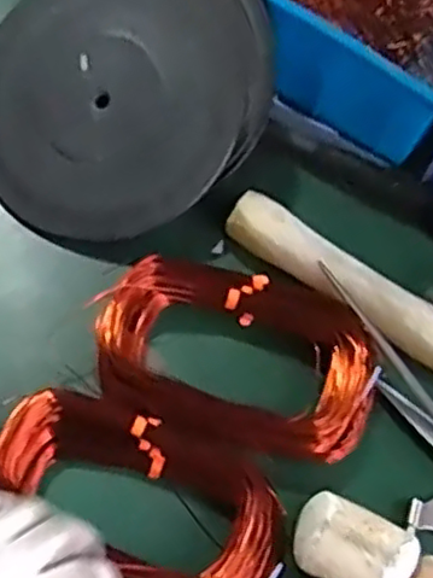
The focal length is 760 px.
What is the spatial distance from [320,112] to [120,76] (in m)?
0.160

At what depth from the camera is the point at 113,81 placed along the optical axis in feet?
1.892

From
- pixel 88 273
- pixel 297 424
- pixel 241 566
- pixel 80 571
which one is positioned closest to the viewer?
pixel 80 571

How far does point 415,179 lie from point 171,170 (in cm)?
18.9

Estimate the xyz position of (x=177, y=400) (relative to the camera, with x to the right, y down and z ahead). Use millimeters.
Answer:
(-26, 73, 498)

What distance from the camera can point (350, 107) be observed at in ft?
2.024

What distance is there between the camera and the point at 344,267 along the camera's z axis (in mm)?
555

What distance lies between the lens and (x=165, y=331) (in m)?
0.539

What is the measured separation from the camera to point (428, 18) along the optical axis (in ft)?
2.247

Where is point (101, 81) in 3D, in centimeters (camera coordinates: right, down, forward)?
(-8.5, -14.8, 57.6)

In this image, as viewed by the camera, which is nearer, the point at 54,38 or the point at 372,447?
the point at 372,447

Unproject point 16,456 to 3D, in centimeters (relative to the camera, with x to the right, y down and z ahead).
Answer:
(-12.7, 10.6, 46.5)

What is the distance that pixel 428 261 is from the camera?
0.619m

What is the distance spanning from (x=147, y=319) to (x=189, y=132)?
0.445ft

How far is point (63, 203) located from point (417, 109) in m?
0.258

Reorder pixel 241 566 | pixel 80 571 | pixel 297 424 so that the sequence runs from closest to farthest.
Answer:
pixel 80 571 < pixel 241 566 < pixel 297 424

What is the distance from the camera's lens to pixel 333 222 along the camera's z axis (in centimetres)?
62.0

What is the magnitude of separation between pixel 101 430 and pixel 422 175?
0.312m

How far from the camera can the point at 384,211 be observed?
0.617 metres

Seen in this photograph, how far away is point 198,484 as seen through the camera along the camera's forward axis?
48.9 cm

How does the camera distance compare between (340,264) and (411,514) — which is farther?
(340,264)

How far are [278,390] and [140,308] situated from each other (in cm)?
11.4

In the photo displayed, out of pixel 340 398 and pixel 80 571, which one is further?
pixel 340 398
